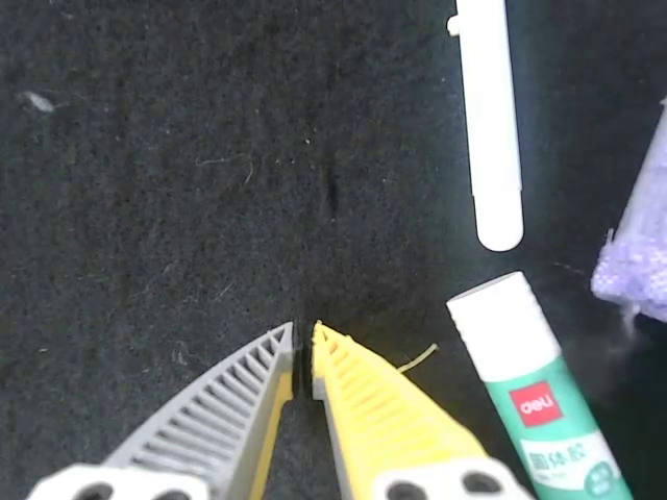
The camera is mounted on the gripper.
Question: What is the depth value of the glue stick located at column 542, row 407?
A: 18.3 cm B: 4.5 cm C: 7.2 cm D: 11.5 cm
Answer: D

Question: How far away from the viewer does the white pen located at column 491, row 124 sit?
A: 6.3 cm B: 13.4 cm
Answer: B

Question: Please tell me the depth of point column 499, row 224 as seen from the camera.
A: 13.2 cm B: 51.5 cm C: 26.1 cm D: 101.7 cm
Answer: A

Question: Measure the straight-line distance from the white pen located at column 491, row 124 to the glue stick located at column 542, row 407.
A: 3.8 cm B: 1.9 cm C: 7.7 cm D: 0.9 cm
Answer: C

Question: camera to point column 109, row 20 distance pls
A: 10.0 cm B: 17.0 cm C: 5.9 cm
Answer: B

Question: Not the pixel distance, the real one: how far is point column 113, row 207 from point column 144, row 114?
A: 1.7 cm B: 3.4 cm C: 0.9 cm D: 6.8 cm
Answer: B

Question: Tell me the distance between point column 558, row 333 and point column 109, row 20.
A: 18.2 cm B: 35.6 cm
Answer: A

Question: From this vantage point, how far off is point column 144, row 114?
A: 16.3 cm B: 7.7 cm
Answer: A

